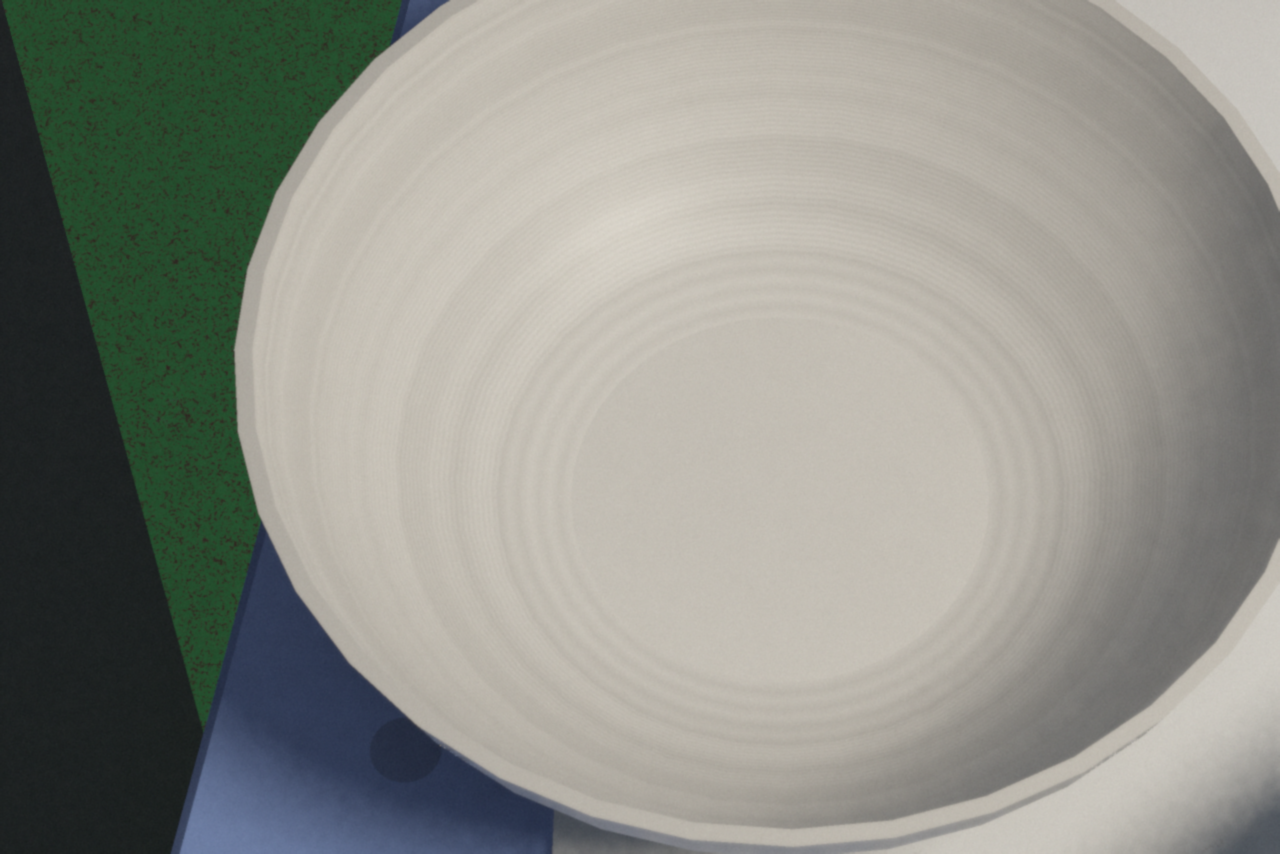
sensor-to-bowl at (774, 402) distance = 72.4cm.
real distance the bowl at (774, 402) to the point at (1130, 328) = 6.7cm.
sensor-to-point at (552, 587) distance = 70.4cm.
the point at (552, 587) to the point at (974, 354) dist = 9.1cm.
the point at (420, 661) distance from the point at (1001, 764) = 10.0cm.
depth order the point at (1130, 328) vs the point at (328, 102) - farther = The point at (328, 102).
the point at (220, 317) rearward offset from the point at (974, 354) = 107.1cm.
depth to the point at (1001, 764) = 66.5cm.
